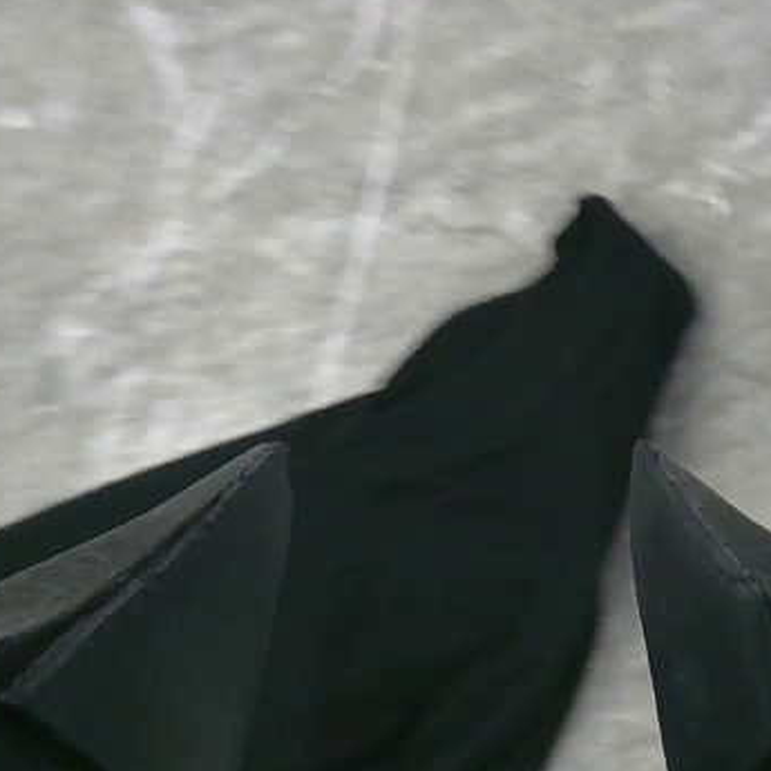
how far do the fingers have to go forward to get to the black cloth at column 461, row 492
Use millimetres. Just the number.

83

